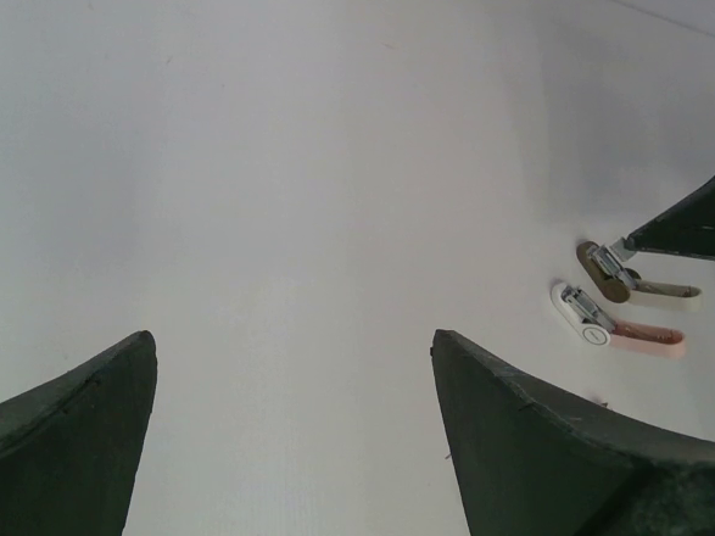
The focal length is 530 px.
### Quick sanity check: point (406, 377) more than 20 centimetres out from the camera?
Yes.

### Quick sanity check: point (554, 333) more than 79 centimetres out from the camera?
No.

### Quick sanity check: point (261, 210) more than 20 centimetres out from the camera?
Yes.

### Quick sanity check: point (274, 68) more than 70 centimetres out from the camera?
No.

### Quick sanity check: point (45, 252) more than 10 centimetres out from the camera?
Yes.

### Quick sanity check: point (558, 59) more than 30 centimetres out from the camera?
Yes.

